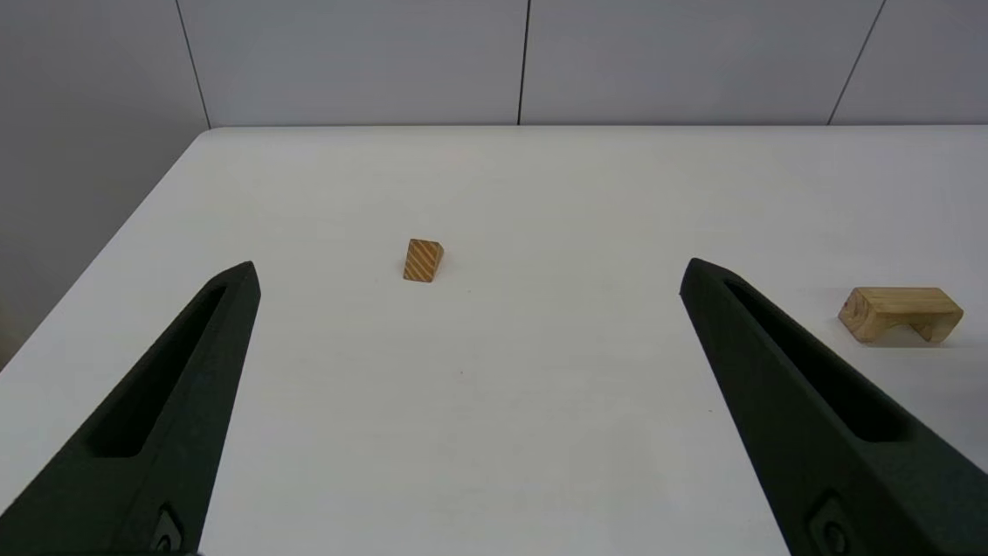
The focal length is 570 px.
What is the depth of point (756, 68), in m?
0.678
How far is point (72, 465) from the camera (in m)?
0.069
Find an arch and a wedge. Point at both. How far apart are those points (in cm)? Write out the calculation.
Arch: pixel (901, 312), depth ≈ 38.5 cm
Wedge: pixel (422, 260), depth ≈ 46.6 cm
Difference across the image ≈ 33.5 cm
Depth difference = 46.6 - 38.5 = 8.1 cm
Straight-line distance = √(difference across the image² + depth difference²) = √(33.5² + 8.1²) = 34.5 cm
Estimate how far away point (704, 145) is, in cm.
67.1
